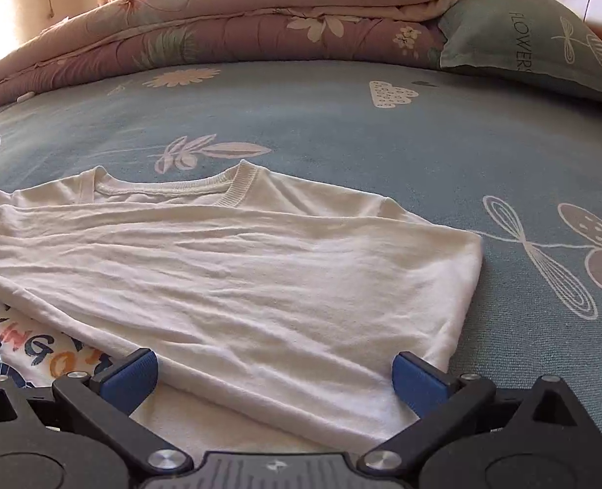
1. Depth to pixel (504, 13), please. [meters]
approximately 0.489 meters
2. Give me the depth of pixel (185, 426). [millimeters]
approximately 130 millimeters
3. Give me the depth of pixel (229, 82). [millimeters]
approximately 557 millimeters
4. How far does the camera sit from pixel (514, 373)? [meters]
approximately 0.145 meters
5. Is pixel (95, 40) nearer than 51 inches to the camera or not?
yes
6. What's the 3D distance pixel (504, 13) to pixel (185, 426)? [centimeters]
approximately 74.3 centimeters
